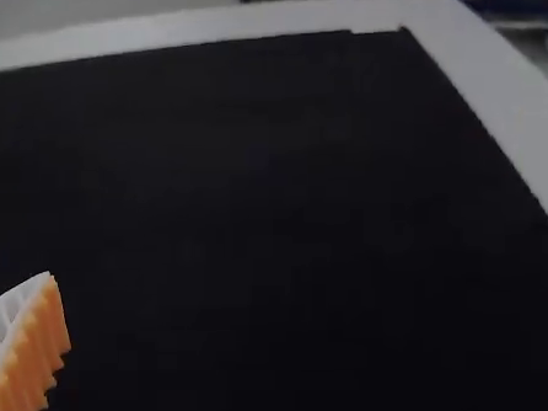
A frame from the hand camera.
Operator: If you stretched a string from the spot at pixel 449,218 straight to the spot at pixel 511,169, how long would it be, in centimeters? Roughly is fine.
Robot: Close to 10 cm.
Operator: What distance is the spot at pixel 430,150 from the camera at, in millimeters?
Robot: 579 mm from the camera.
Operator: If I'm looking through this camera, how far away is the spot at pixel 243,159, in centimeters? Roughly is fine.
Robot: Close to 59 cm.
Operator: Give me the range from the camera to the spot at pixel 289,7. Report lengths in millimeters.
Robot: About 1067 mm.
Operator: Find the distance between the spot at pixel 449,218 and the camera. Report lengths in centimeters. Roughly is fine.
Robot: Estimated at 48 cm.
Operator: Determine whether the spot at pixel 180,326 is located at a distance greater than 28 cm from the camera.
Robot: yes
